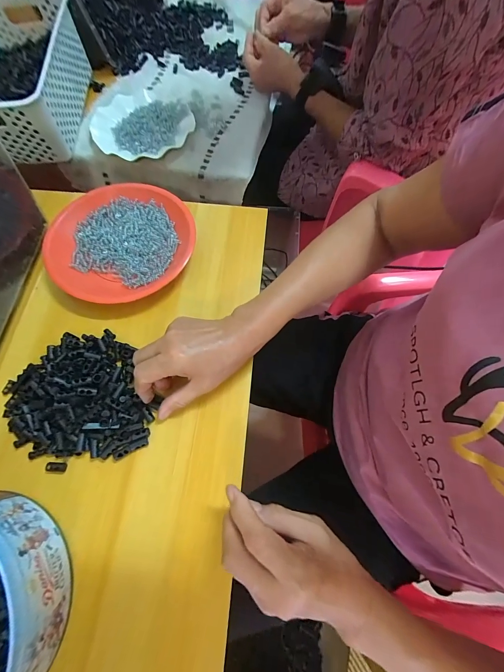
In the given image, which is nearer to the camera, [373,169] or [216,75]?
[373,169]

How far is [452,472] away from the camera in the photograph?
0.650 ft

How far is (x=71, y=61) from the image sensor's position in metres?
0.542

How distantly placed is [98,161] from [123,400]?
1.513 ft

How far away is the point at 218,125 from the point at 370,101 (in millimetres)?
283

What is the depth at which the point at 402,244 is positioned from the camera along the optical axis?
1.047ft

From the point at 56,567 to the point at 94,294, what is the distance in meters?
0.276

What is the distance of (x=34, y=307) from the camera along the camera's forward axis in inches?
14.79

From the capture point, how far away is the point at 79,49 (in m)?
0.567

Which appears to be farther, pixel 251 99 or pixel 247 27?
pixel 247 27

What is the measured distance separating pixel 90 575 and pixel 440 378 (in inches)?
14.29

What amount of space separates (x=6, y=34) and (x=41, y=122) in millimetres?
301

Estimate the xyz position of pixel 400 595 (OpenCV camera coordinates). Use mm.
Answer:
(172, 300, 337)

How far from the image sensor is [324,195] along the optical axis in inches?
24.47

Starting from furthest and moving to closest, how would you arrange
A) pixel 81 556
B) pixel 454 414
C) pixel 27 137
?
pixel 27 137 → pixel 81 556 → pixel 454 414

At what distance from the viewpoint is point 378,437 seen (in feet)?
1.026

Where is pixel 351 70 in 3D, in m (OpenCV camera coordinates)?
(0.174, -0.464, 0.509)

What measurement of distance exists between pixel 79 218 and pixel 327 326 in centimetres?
39.8

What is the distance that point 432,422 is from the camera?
215mm

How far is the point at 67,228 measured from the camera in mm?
405

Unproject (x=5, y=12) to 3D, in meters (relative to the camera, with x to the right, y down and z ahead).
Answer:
(-0.467, -0.613, 0.548)

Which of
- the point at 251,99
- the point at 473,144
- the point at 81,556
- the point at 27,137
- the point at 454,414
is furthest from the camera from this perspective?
the point at 251,99

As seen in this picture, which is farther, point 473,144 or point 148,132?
point 148,132
